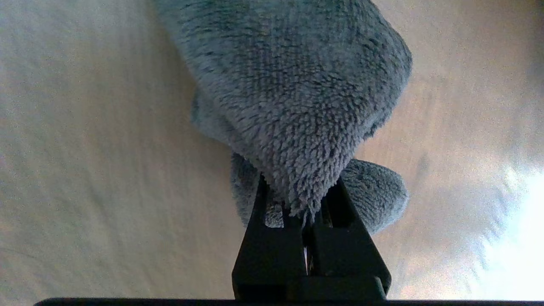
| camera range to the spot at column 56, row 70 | 14.1 centimetres |
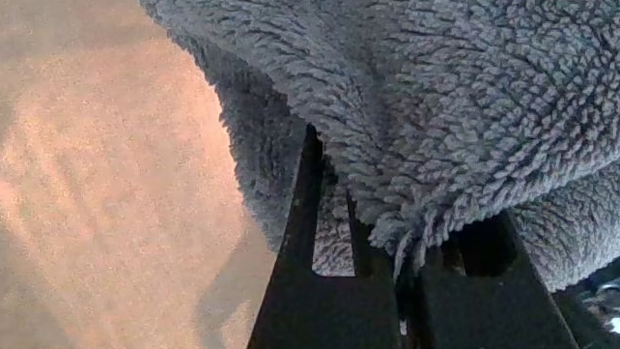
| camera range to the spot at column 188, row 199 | 54.4 centimetres |
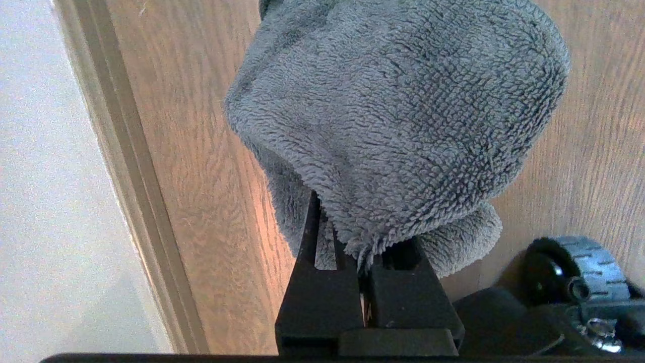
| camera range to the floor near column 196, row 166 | 48.8 centimetres |
